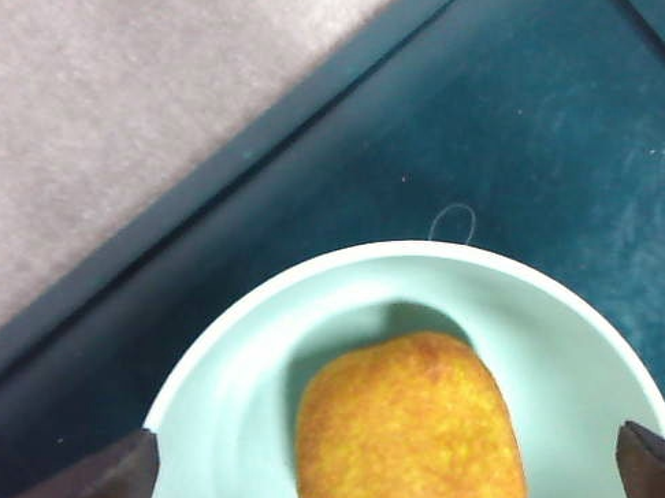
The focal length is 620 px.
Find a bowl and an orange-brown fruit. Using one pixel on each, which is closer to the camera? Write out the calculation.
Bowl: pixel (216, 416), depth ≈ 16.7 cm
Orange-brown fruit: pixel (412, 471), depth ≈ 14.4 cm
Compare the depths: 14.4 < 16.7
Answer: orange-brown fruit
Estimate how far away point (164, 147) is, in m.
0.195
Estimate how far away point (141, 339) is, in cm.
19.1
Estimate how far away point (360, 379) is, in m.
0.154
